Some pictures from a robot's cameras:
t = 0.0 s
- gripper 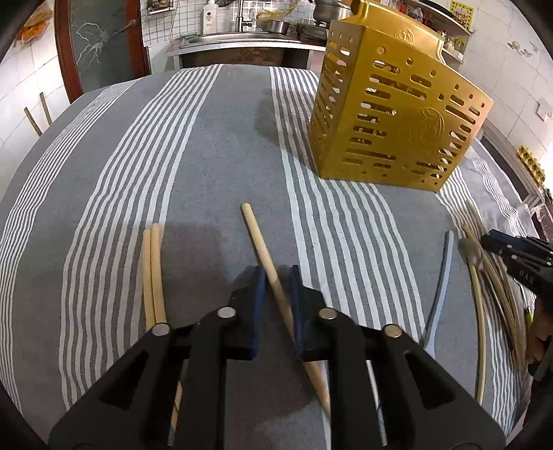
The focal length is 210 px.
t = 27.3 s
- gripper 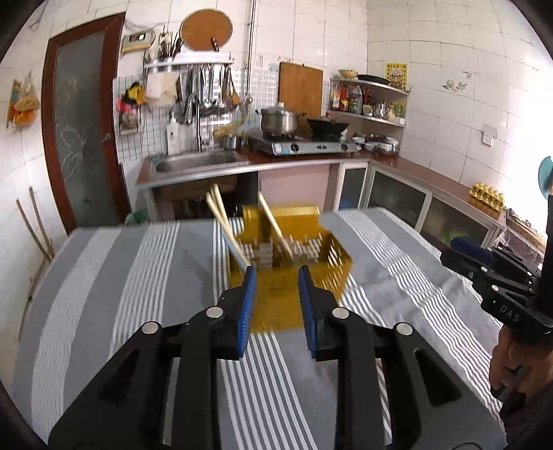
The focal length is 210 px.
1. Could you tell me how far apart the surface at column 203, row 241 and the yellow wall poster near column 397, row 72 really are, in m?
About 2.204m.
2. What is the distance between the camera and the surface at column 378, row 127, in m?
About 1.839m.
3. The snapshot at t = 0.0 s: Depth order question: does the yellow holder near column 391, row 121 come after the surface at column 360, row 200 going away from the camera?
No.
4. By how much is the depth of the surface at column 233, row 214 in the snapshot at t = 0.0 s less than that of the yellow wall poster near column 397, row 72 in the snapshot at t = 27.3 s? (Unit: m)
1.285m.
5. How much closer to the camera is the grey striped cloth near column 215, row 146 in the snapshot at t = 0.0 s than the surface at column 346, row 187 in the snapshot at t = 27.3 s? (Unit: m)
1.278m.
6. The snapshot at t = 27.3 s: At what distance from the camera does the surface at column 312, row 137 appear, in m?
About 1.452m.
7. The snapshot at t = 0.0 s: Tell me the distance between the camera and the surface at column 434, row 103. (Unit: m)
About 0.109m.
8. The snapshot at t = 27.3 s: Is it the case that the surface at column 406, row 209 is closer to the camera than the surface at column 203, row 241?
No.
